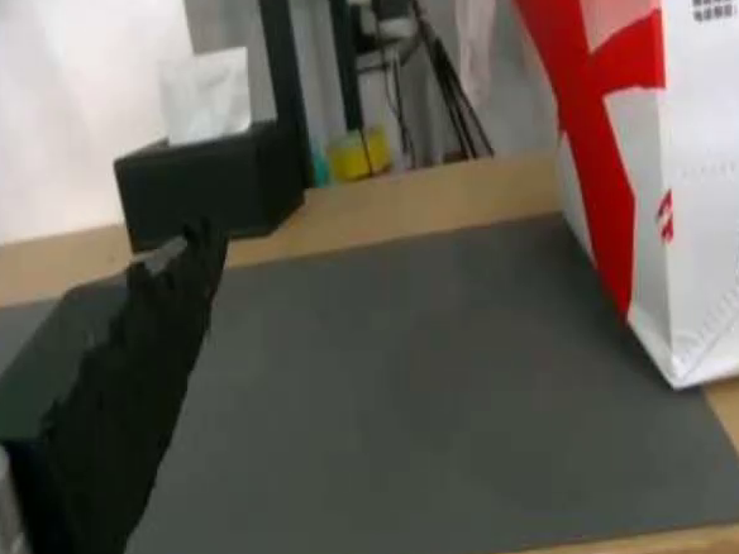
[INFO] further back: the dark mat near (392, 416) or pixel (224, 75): Pixel (224, 75)
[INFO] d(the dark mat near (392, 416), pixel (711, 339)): 7.7 inches
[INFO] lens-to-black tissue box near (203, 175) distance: 30.9 inches
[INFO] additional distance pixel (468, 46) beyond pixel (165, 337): 11.8 inches
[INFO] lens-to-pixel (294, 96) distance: 40.8 inches
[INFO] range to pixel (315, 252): 27.4 inches
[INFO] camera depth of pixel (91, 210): 40.5 inches
